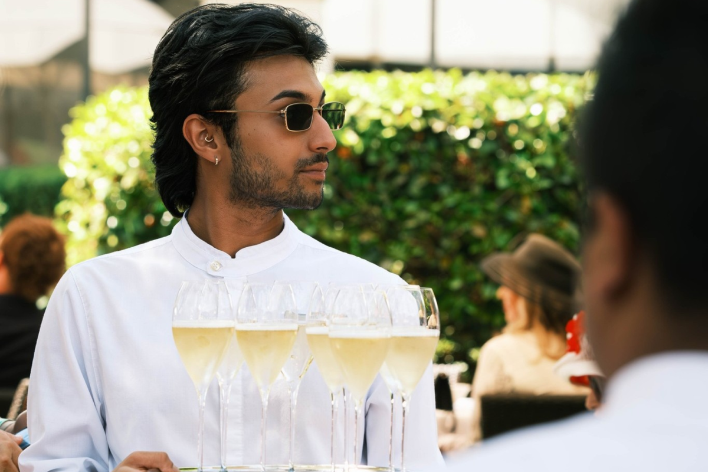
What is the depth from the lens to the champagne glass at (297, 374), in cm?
193.8
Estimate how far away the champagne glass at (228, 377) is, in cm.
190.7
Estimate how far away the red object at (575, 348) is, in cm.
342.2
